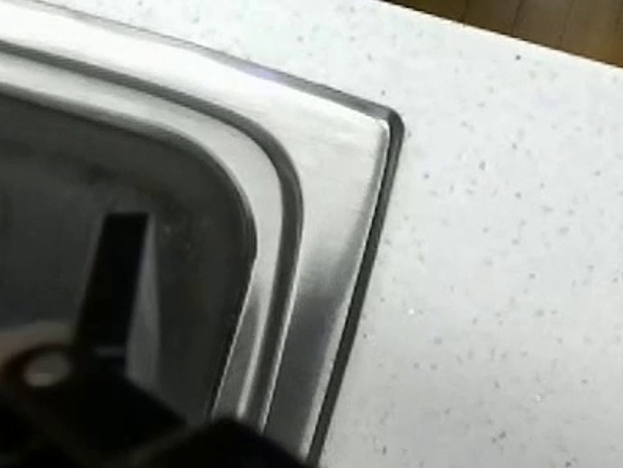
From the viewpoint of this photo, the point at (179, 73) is 0.49 m away.
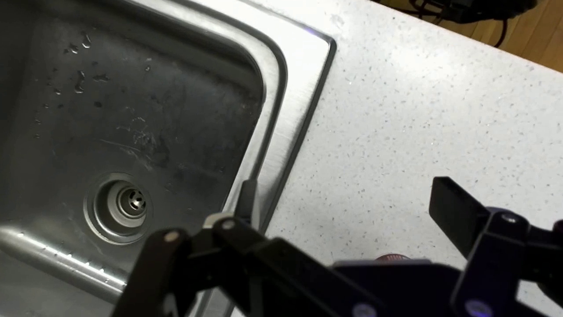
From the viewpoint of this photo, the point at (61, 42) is 0.44 m away.
